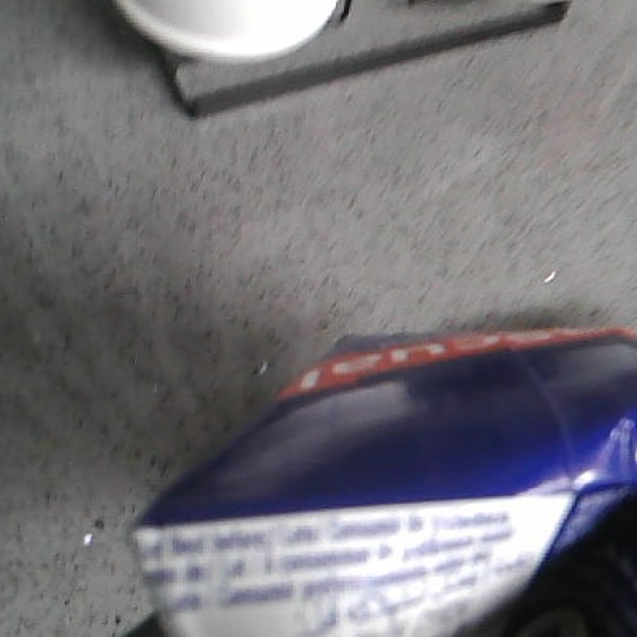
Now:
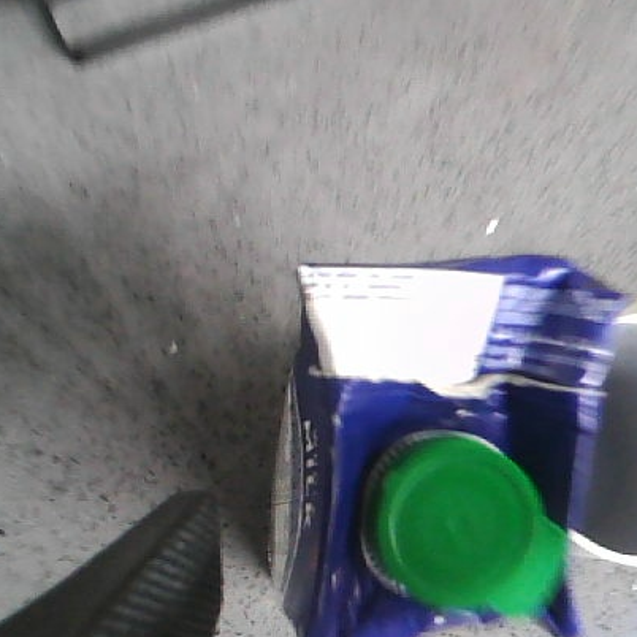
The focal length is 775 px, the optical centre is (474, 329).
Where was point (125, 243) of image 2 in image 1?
[226, 273]
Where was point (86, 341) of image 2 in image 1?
[186, 358]
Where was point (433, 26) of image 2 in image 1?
[502, 101]
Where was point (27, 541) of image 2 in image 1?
[123, 534]
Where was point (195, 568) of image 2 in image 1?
on the gripper
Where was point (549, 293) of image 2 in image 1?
moved
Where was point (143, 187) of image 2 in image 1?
[244, 226]
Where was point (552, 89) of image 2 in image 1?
[606, 161]
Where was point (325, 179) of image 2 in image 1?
[403, 228]
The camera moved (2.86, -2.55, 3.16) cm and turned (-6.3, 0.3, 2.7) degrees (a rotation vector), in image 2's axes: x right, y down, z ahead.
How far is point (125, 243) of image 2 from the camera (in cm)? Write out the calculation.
Match in image 1: (226, 273)
Lens distortion: small
With the camera's turn undone = (226, 273) rotated by (6.3, -0.3, -2.7) degrees = (214, 198)
Disparity in x = 214 − 125 = 89 px
Pixels from centre = 214 − 474 = -260 px
Depth = (focal length × move right − pixels from centre × move ahead) ÷ disparity = (775 × 2.86 − (-260) × 3.16) ÷ 89 = (2216.5 − (-821.6)) ÷ 89 = 3038.1 ÷ 89 = 34.1 cm
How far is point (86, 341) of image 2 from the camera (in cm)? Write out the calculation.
Match in image 1: (186, 358)
Lens distortion: small
With the camera's turn undone = (186, 358) rotated by (6.3, -0.3, -2.7) degrees = (181, 286)
Disparity in x = 181 − 86 = 95 px
Pixels from centre = 181 − 474 = -293 px
Depth = (focal length × move right − pixels from centre × move ahead) ÷ disparity = (775 × 2.86 − (-293) × 3.16) ÷ 95 = (2216.5 − (-925.88)) ÷ 95 = 3142.38 ÷ 95 = 33.1 cm
